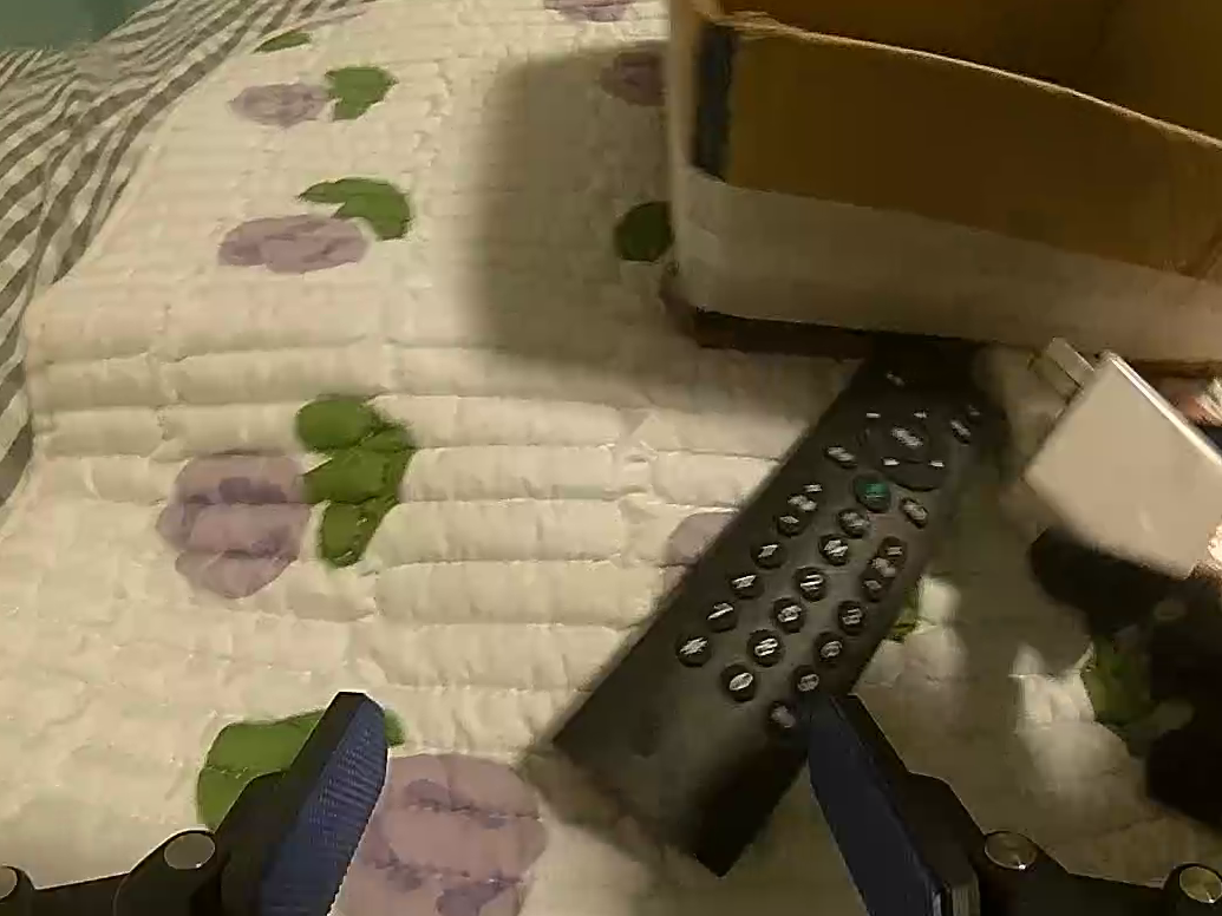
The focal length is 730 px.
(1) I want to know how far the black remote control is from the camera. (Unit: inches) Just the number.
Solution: 5.8
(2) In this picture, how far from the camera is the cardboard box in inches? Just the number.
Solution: 4.5
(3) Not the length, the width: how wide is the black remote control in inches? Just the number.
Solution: 1.7
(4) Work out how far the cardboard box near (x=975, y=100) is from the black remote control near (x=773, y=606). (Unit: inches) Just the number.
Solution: 4.5
